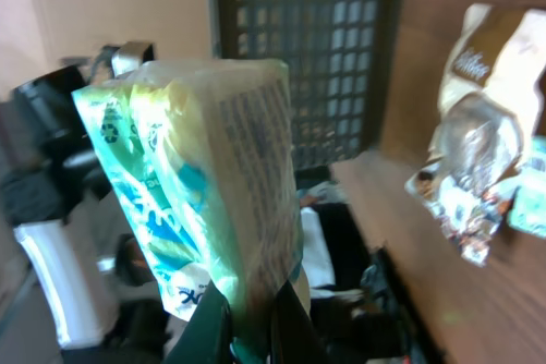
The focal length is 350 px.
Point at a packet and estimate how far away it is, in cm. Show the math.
Location: (490, 97)
Edge pixels: (445, 236), (520, 10)
Apparent size = sqrt((520 - 445)^2 + (236 - 10)^2) = 238 px
Physical size: about 22.5 cm
Distance from the camera = focal length * physical size / apparent size = 350 * 22.5 / 238 = 33.1 cm
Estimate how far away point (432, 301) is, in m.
0.482
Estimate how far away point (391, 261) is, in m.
0.611
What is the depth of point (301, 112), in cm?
57.4
